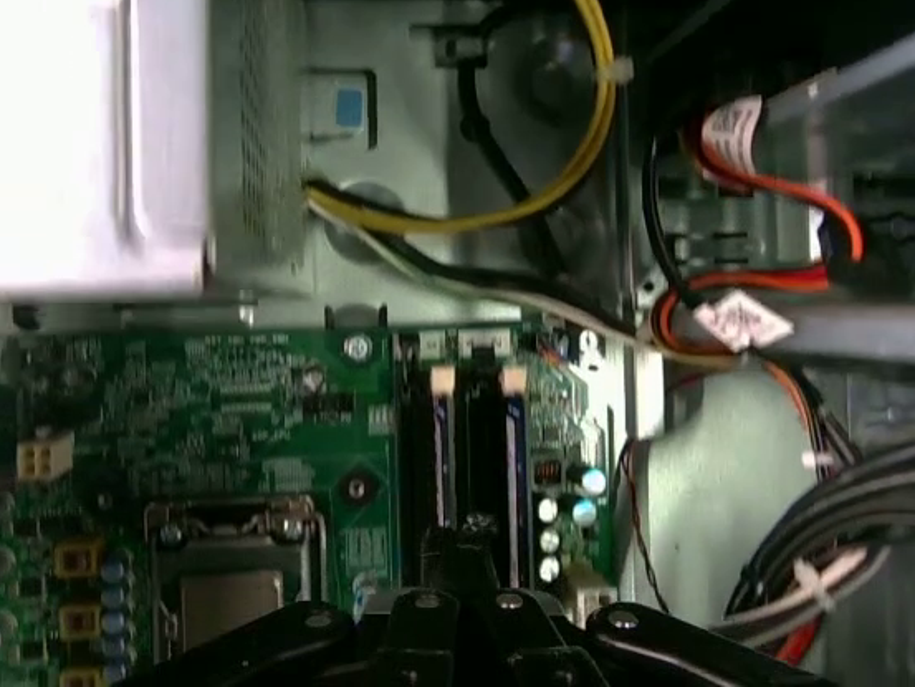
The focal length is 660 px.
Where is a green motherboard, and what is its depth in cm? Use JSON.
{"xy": [110, 497], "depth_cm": 19.5}
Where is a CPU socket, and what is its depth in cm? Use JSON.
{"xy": [230, 562], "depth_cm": 19.4}
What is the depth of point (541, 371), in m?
0.207
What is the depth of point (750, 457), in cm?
23.0
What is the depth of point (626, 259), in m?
0.219
